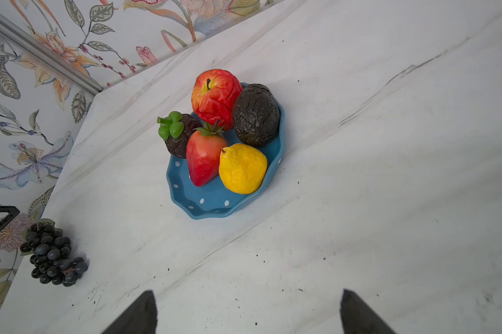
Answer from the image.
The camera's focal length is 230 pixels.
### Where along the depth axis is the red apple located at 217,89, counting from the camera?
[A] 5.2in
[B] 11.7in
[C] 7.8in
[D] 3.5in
[B]

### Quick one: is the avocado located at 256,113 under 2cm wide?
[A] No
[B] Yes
[A]

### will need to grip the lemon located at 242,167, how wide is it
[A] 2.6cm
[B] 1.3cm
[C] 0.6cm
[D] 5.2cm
[D]

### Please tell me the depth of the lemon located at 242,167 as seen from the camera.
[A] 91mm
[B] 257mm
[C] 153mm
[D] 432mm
[B]

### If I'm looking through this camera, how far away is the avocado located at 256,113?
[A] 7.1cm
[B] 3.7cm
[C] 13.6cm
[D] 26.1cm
[D]

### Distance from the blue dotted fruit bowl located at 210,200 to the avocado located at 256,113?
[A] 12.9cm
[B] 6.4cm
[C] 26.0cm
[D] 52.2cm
[A]

